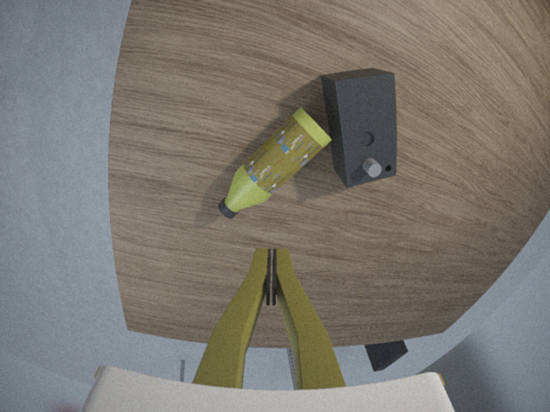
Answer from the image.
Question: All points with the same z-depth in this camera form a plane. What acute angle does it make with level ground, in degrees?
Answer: 35

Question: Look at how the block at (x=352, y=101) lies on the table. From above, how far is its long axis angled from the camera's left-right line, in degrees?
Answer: 78

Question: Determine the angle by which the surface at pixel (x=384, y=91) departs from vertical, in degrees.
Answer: 90

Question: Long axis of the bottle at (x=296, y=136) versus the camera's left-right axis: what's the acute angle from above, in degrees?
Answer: 45

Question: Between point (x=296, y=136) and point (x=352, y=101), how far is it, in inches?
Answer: 3

